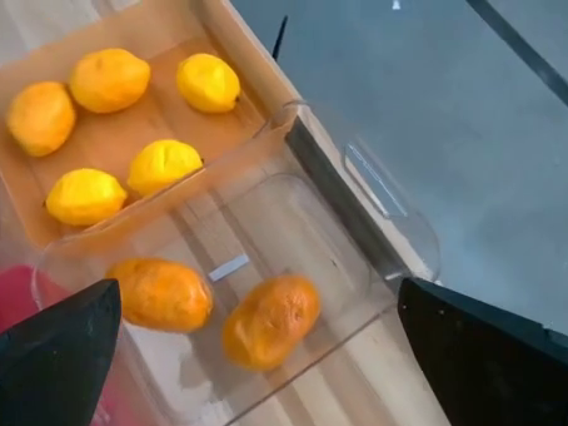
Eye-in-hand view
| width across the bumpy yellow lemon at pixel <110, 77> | 2.9 in. |
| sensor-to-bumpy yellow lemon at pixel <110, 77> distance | 15.2 in. |
